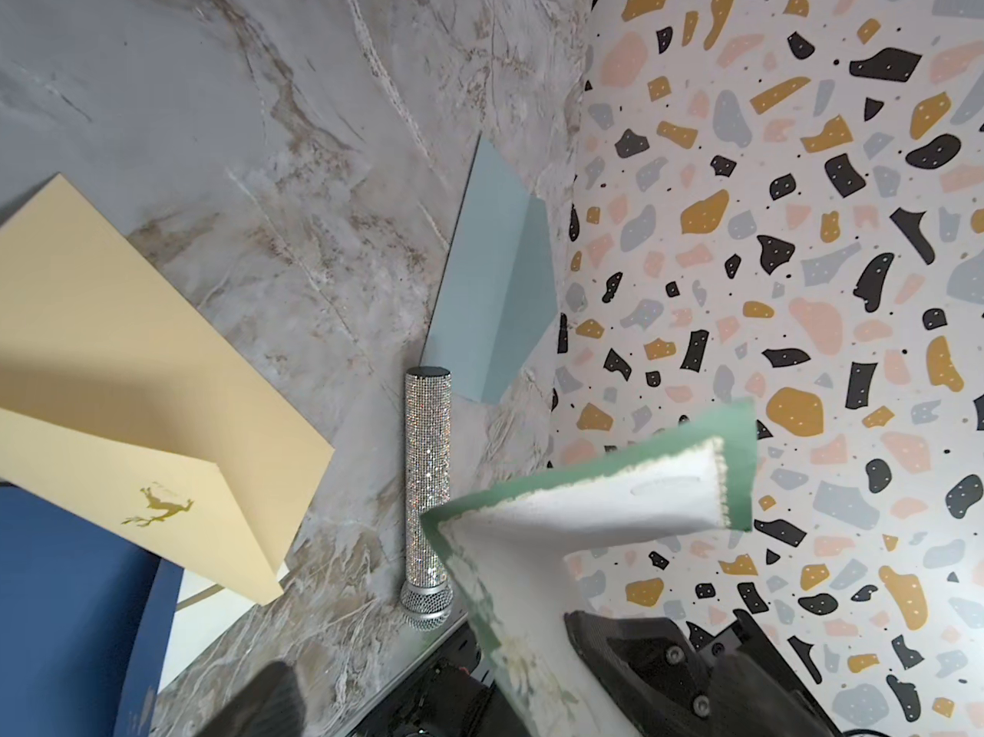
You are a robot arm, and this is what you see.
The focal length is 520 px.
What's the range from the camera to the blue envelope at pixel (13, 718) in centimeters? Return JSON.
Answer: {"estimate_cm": 24.3}
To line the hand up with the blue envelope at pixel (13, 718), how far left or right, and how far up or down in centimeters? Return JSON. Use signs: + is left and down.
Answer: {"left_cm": 23.5, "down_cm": 15.1}
